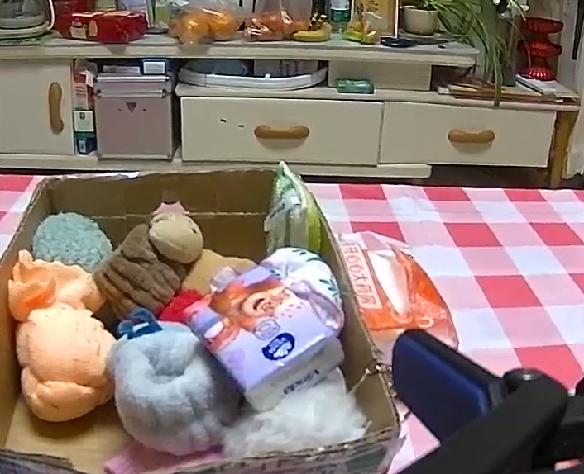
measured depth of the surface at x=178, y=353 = 27.6 centimeters.
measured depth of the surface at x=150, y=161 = 150.4 centimeters.
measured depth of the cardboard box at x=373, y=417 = 26.1 centimeters.
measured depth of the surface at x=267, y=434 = 25.1 centimeters.
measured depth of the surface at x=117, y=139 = 146.6 centimeters.
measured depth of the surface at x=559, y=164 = 158.6 centimeters.
